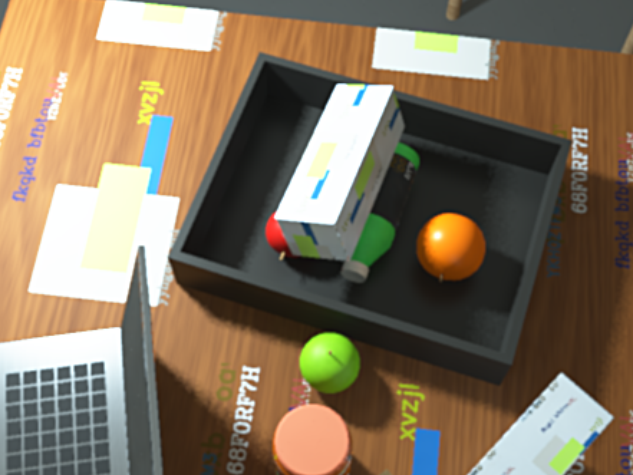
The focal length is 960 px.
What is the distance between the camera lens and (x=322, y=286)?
1143mm

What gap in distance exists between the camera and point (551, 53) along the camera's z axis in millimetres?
1298

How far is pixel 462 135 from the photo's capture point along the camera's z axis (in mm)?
1198

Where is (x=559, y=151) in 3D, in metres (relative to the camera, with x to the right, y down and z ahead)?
(0.294, -0.104, 1.159)

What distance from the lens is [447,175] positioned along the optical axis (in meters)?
1.210

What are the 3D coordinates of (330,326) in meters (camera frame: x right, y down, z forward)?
(0.017, 0.103, 1.102)

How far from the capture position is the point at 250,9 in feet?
7.002

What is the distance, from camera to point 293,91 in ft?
4.064

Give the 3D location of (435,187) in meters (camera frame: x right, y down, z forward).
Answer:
(0.150, -0.063, 1.203)

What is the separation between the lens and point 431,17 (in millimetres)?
2123

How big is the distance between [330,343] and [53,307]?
339 millimetres

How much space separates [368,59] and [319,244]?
1.150 ft

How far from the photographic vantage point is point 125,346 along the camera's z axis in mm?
1045

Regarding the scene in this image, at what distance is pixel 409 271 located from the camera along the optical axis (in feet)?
3.776
